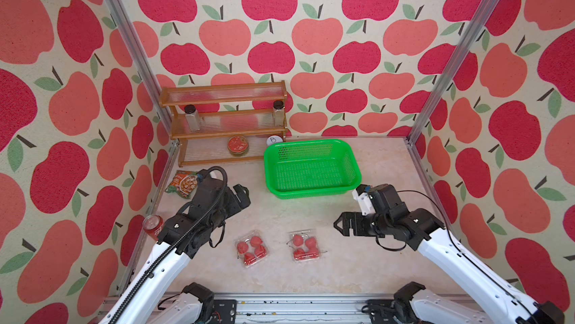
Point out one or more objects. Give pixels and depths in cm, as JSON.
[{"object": "green plastic basket", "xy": [294, 169], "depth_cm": 111.0}, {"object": "spice jar on shelf", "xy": [278, 114], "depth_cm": 101.8}, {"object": "wooden shelf rack", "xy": [215, 124], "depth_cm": 116.8}, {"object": "left spice jar", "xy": [192, 117], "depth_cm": 98.9}, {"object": "red gold round tin", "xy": [238, 144], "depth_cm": 114.8}]
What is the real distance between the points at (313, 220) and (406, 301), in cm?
39.3
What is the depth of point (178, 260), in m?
0.461
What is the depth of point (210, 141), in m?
1.217
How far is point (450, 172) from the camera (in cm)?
99.1
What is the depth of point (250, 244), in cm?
87.6
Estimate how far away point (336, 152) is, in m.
1.084
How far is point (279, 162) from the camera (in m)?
1.121
